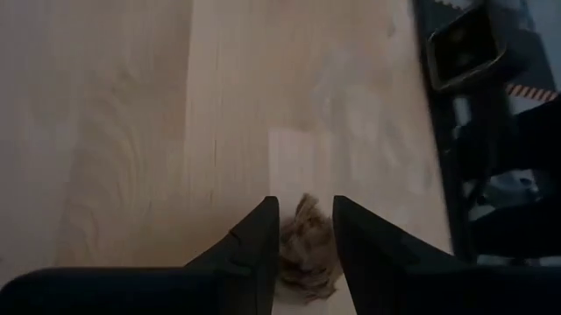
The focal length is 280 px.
### Which is farther away in this picture, the surface at (307, 59) or the surface at (110, 129)?
[a] the surface at (110, 129)
[b] the surface at (307, 59)
[b] the surface at (307, 59)

### Which one is closer up, the surface at (415, 204) or the surface at (112, 117)?
[a] the surface at (415, 204)
[b] the surface at (112, 117)
[b] the surface at (112, 117)

### Depth ordering question: the surface at (370, 159) in front of the surface at (315, 259) relative to the camera?
[a] No
[b] Yes
[a] No

### How far into the scene is the surface at (30, 83), counting from the camera?
[a] 255 millimetres
[b] 116 millimetres
[b] 116 millimetres

### How far does the surface at (307, 59) sit from the surface at (370, 159)?
[a] 71 millimetres
[b] 34 millimetres
[c] 146 millimetres
[a] 71 millimetres

### how far away is the surface at (415, 204) from the surface at (110, 129)
[a] 81 millimetres
[b] 169 millimetres
[b] 169 millimetres

